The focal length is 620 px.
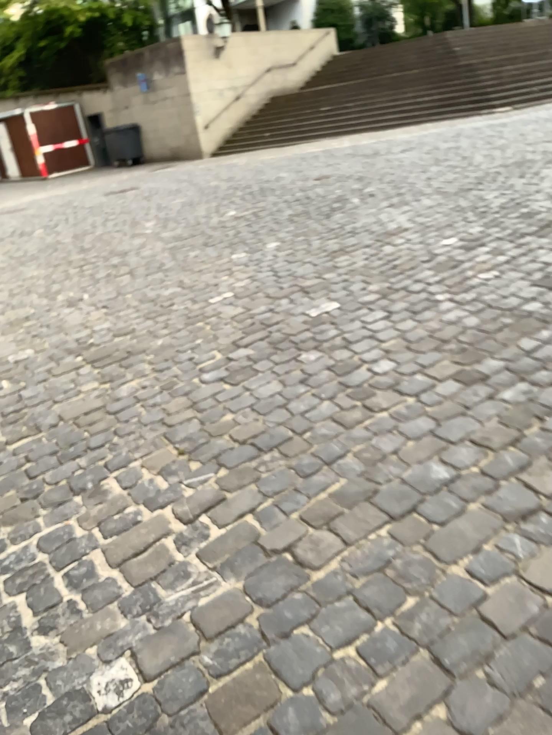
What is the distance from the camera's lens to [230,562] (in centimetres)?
200

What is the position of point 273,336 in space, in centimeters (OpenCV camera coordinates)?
(-2, -17, 363)

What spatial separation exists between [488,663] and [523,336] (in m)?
1.87

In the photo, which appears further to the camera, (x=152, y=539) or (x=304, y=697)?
(x=152, y=539)

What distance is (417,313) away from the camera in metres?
3.56

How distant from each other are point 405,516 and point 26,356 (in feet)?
9.63

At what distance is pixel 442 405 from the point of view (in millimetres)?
2607

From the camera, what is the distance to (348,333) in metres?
3.47

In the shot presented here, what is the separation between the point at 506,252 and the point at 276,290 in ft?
5.21

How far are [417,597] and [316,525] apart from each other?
45 cm

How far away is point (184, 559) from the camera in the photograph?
2.05m

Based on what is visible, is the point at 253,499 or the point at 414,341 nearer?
the point at 253,499

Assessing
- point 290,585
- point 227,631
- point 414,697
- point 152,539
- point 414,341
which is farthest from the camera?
point 414,341

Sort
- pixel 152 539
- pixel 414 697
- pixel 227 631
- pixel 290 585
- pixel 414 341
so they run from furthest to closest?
1. pixel 414 341
2. pixel 152 539
3. pixel 290 585
4. pixel 227 631
5. pixel 414 697

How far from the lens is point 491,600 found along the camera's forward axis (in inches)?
65.9

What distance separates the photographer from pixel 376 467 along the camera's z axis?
2307mm

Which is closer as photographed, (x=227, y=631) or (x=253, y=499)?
(x=227, y=631)

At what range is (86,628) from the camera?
1.87 m

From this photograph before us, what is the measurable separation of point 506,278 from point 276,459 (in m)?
2.09

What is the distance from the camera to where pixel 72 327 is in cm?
452

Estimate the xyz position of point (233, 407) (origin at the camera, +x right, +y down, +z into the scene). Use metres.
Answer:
(-0.21, 0.20, 2.93)

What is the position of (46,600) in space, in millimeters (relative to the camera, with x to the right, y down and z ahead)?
(-753, 765, 2018)

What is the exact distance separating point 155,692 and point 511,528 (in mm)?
1127
